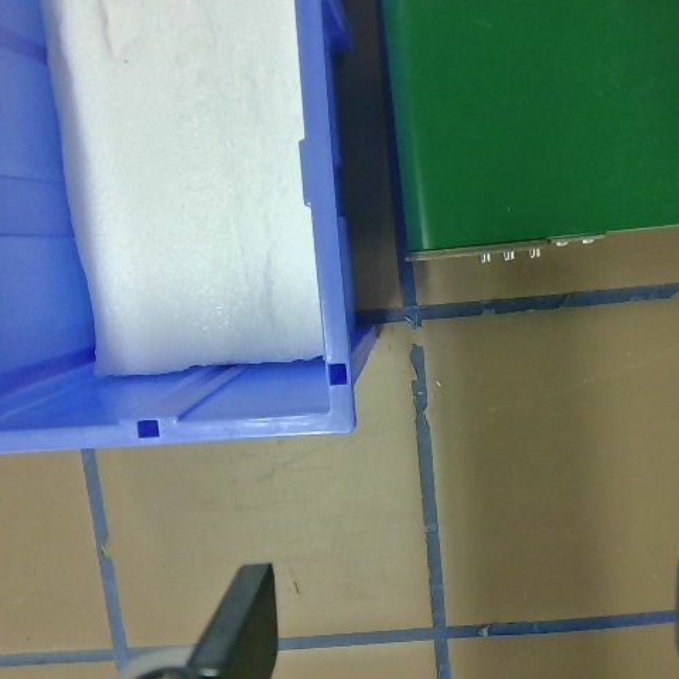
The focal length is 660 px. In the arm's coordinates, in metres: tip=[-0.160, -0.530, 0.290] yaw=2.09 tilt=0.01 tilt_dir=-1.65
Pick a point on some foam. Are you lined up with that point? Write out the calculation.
Foam: pixel (178, 98)
Where the gripper would land: (444, 379)
Offset right in the image ≈ -0.159 m
Offset up in the image ≈ 0.182 m
Image right, in the arm's axes = (cos(yaw), sin(yaw)) = (cos(2.09), sin(2.09)) = (-0.496, 0.868)
Image up, in the arm's axes = (-sin(yaw), cos(yaw)) = (-0.868, -0.496)
Move = offset right × image right + offset up × image up = -0.159 × (-0.496, 0.868) + 0.182 × (-0.868, -0.496) = (-0.079, -0.228) m
Target = tip + move = (-0.160, -0.530) + (-0.079, -0.228) = (-0.239, -0.758) m
Length of the move = √((-0.079)² + (-0.228)²) = 0.241 m
Lined up (within 0.02 m)? 0.241 ≥ 0.02, so no
